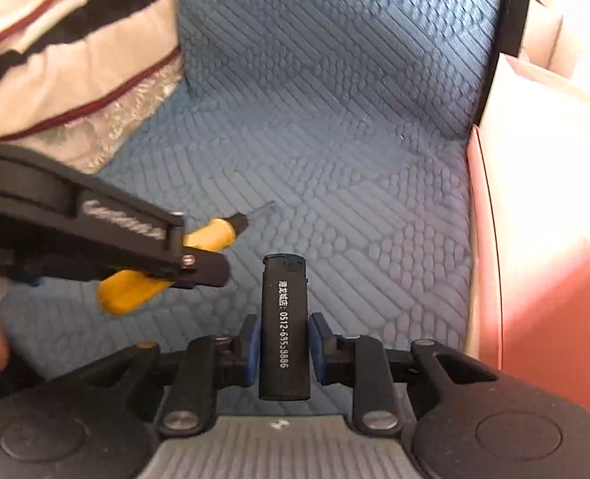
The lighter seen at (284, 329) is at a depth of 12.4 cm.
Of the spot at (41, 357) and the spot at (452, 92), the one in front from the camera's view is the spot at (41, 357).
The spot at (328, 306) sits 21.6 cm from the camera.
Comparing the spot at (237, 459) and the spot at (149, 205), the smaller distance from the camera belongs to the spot at (237, 459).
